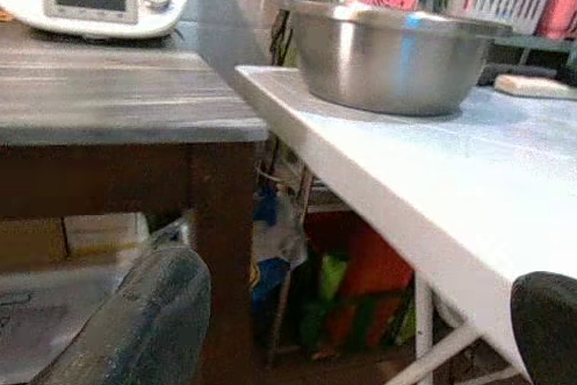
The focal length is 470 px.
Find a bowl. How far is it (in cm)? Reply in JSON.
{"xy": [375, 59], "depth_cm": 48.8}
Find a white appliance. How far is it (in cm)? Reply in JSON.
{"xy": [91, 5], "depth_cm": 66.6}
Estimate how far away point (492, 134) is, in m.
0.505
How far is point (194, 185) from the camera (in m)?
0.450
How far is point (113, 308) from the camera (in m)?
0.071
